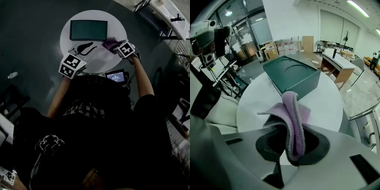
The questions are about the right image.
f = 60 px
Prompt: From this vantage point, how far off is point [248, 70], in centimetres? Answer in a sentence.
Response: Seen from the camera, point [248, 70] lies at a depth of 229.5 centimetres.

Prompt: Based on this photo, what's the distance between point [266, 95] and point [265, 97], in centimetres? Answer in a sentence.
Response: Point [266, 95] and point [265, 97] sit about 1.0 centimetres from each other.

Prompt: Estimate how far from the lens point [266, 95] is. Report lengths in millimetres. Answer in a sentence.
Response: The distance from the camera to point [266, 95] is 250 millimetres.

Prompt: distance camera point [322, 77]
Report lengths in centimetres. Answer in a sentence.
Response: The camera sees point [322, 77] at a depth of 22.5 centimetres.

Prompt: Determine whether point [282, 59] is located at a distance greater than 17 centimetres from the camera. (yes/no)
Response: Yes

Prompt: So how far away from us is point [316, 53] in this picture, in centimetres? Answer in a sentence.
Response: Along the camera's viewing axis, point [316, 53] is 236.9 centimetres out.

